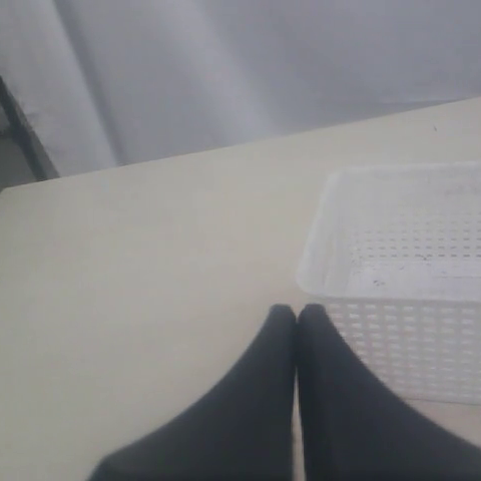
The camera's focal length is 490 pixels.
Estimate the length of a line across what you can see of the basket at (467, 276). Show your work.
True span: about 16.9 cm
Opposite edges: (459, 162), (459, 401)
Span in the image = 401 - 162 = 239 px
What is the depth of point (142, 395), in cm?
34.9
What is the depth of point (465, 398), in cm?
30.2
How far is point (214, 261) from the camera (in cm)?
47.3
